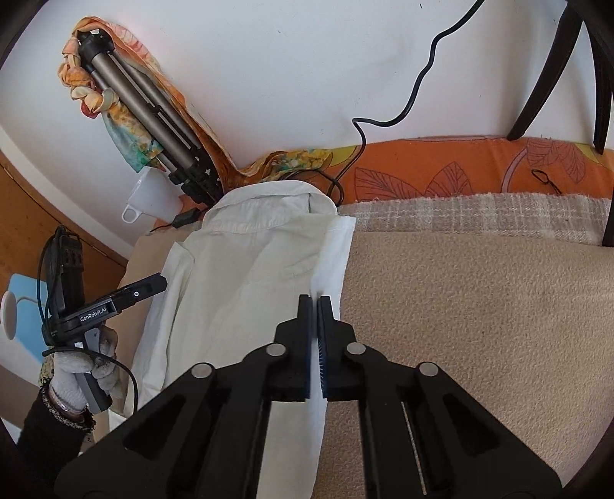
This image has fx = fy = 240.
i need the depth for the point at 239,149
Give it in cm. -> 27.6
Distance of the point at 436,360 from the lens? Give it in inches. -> 3.9
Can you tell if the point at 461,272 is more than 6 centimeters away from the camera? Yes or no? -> yes
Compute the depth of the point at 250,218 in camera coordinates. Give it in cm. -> 21.9
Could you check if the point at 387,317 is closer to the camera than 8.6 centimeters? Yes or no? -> no
